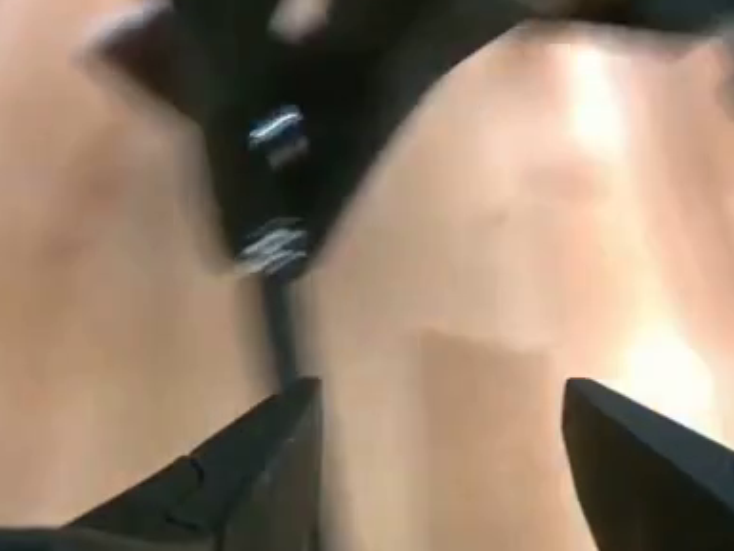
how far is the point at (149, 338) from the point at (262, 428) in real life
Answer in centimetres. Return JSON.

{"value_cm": 8.6}

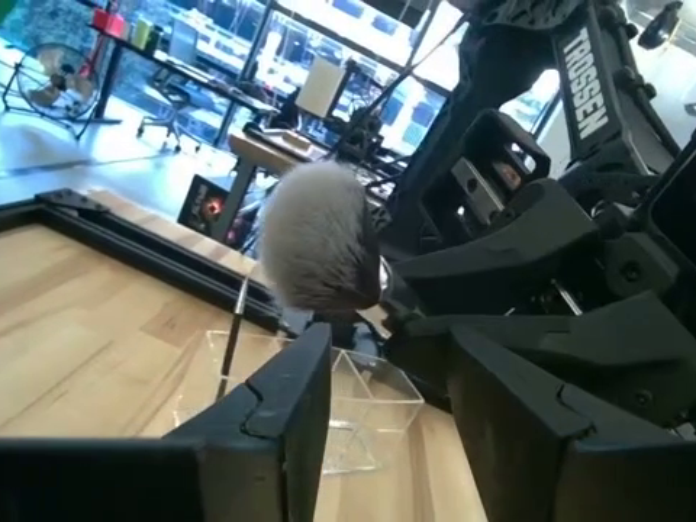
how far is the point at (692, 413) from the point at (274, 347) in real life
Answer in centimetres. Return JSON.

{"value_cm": 44.2}

